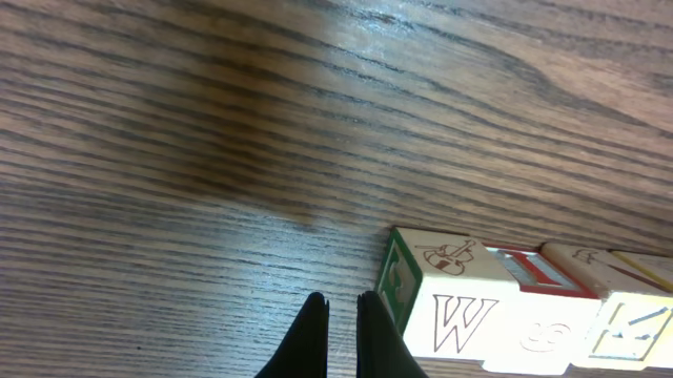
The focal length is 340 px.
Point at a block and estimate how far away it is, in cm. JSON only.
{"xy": [447, 289], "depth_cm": 9.3}
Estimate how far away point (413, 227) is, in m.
0.119
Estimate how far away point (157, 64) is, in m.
0.091
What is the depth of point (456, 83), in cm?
10.3
